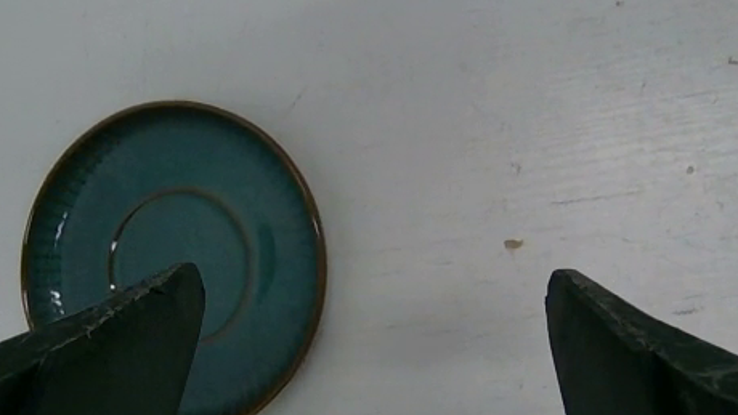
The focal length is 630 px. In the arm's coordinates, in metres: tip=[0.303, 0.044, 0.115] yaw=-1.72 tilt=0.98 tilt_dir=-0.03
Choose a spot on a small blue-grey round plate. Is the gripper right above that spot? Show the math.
Small blue-grey round plate: at (172, 181)
Going straight down, the gripper lands at: (432, 275)
Offset right in the image ≈ -0.111 m
Offset up in the image ≈ 0.041 m
Image right, in the arm's axes = (cos(yaw), sin(yaw)) = (cos(-1.72), sin(-1.72)) = (-0.149, -0.989)
Image up, in the arm's axes = (-sin(yaw), cos(yaw)) = (0.989, -0.149)
Move = offset right × image right + offset up × image up = -0.111 × (-0.149, -0.989) + 0.041 × (0.989, -0.149) = (0.057, 0.104) m
Target = tip + move = (0.303, 0.044) + (0.057, 0.104) = (0.360, 0.148) m
Length of the move = √(0.057² + 0.104²) = 0.119 m
Lined up (within 0.02 m)? 0.119 ≥ 0.02, so no
